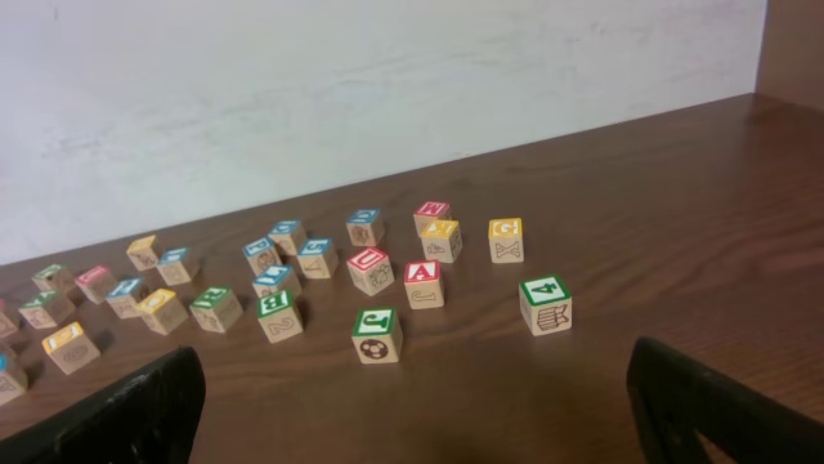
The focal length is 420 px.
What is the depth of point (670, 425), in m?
0.082
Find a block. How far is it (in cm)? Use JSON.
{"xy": [545, 294], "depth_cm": 30.5}
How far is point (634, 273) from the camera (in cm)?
34.7
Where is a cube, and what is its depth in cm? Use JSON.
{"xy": [72, 352], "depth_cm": 38.0}
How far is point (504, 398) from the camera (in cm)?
27.4
